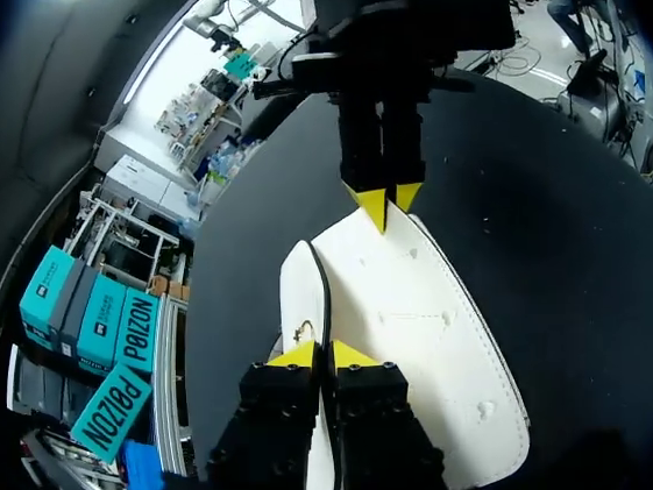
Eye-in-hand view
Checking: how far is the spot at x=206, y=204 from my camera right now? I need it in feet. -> 12.6 feet
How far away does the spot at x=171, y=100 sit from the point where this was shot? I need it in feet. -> 10.7 feet
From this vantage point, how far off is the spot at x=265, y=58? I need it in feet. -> 10.2 feet
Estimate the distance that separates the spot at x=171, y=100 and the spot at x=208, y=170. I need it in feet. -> 5.5 feet
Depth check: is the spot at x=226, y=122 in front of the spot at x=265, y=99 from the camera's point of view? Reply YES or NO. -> NO
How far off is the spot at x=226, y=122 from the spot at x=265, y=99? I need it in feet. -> 11.4 feet
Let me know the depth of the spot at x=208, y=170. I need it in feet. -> 12.3 feet
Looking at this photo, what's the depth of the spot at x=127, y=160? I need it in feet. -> 10.2 feet
